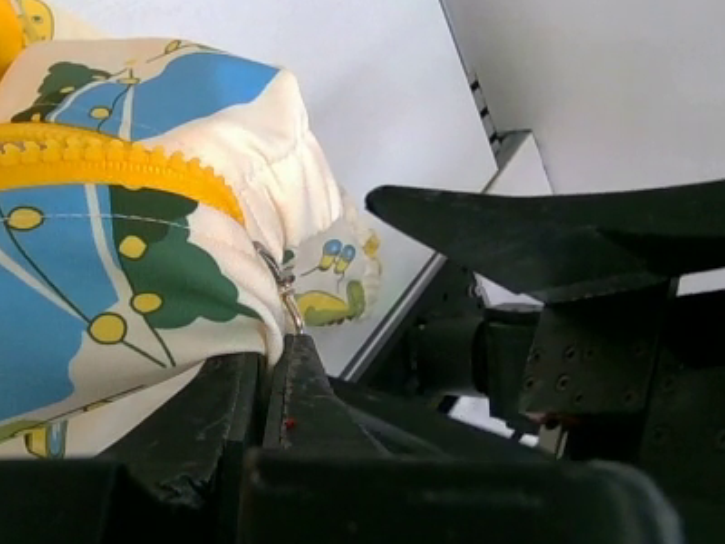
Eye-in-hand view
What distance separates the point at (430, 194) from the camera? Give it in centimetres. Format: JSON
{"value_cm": 21.7}
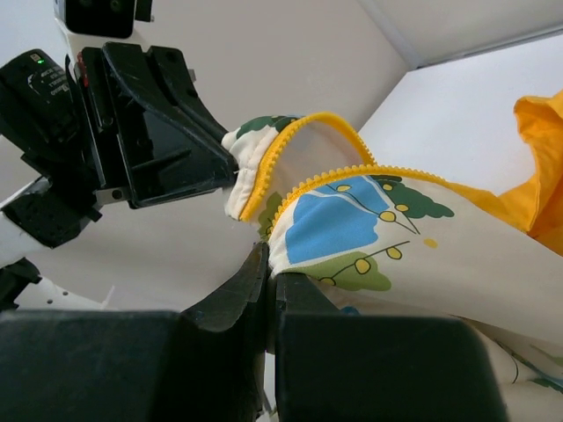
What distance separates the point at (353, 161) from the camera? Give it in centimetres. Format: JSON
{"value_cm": 18.3}
